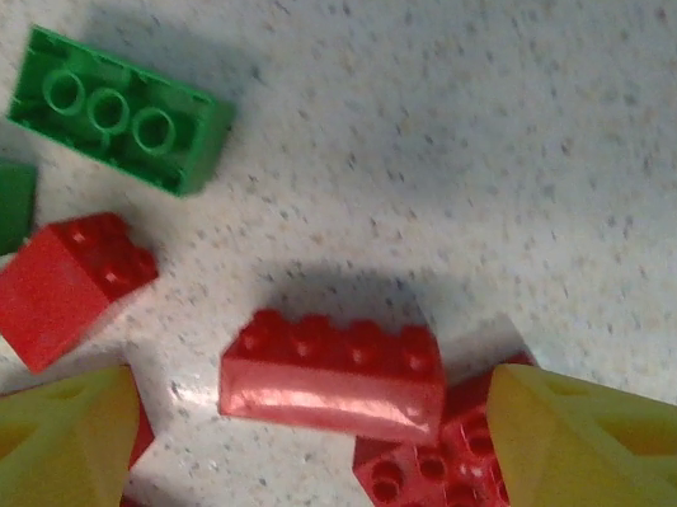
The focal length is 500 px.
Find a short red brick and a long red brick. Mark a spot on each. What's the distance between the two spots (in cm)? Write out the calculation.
Short red brick: at (62, 285), depth: about 15.0 cm
Long red brick: at (334, 375), depth: about 13.8 cm
Gap across the image: about 8.5 cm
Depth gap = 15.0 - 13.8 = 1.2 cm
Total distance = sqrt(gap across the image^2 + depth gap^2) = sqrt(8.5^2 + 1.2^2) = 8.6 cm
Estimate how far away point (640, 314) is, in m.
0.15
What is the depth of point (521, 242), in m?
0.15
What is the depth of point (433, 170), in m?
0.16
